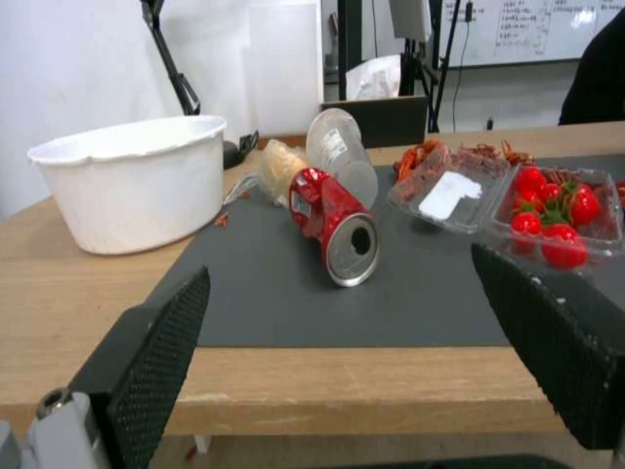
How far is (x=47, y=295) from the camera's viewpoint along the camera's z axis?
0.32 m

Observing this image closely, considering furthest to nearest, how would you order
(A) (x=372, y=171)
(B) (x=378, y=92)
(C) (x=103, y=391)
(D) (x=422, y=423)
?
(B) (x=378, y=92), (A) (x=372, y=171), (D) (x=422, y=423), (C) (x=103, y=391)

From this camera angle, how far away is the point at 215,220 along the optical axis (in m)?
0.43

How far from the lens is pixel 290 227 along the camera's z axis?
1.293 ft

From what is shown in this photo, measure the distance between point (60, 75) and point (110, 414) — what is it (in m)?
0.97

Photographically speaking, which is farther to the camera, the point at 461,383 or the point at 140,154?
the point at 140,154

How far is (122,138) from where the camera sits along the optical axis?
1.614ft

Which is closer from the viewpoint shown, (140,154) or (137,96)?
(140,154)

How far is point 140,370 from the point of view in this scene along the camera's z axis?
0.247 ft

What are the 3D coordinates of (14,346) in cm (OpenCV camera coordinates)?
(-24.5, 6.8, 26.0)

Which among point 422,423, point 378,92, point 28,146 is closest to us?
point 422,423

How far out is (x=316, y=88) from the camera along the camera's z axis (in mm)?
738

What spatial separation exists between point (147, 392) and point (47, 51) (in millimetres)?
979

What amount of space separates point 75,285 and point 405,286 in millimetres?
333

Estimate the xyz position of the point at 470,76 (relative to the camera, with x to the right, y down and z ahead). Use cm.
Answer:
(131.0, -99.1, 258.2)

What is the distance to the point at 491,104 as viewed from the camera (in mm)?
2657

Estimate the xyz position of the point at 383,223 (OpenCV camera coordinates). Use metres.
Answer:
(0.088, -0.012, 0.385)

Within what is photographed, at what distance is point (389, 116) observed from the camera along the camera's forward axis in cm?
68.1

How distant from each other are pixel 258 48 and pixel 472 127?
2555mm

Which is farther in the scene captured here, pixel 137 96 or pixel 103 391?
pixel 137 96

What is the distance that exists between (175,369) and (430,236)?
0.31 m

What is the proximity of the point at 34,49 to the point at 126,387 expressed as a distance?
3.289 feet

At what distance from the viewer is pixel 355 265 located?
0.28m
